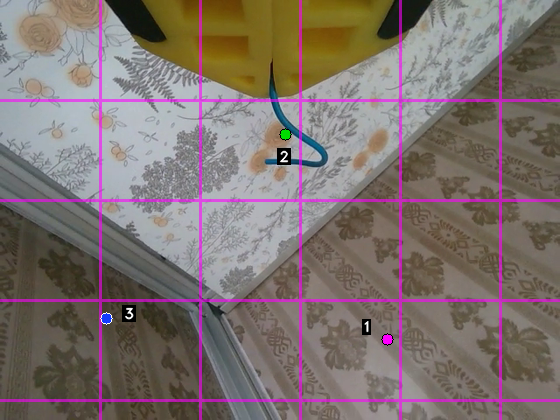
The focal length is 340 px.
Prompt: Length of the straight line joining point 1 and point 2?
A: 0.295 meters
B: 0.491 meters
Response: A

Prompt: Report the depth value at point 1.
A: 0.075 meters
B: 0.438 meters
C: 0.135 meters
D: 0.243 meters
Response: B

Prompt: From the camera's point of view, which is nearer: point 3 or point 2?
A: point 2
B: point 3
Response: B

